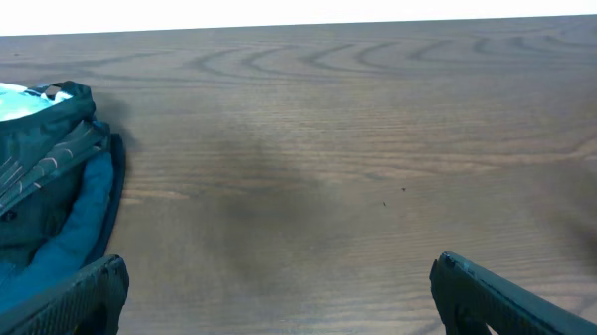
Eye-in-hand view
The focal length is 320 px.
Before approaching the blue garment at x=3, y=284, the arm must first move 254 millimetres to the left and 163 millimetres down.
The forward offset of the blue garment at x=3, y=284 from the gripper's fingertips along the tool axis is 140 millimetres.
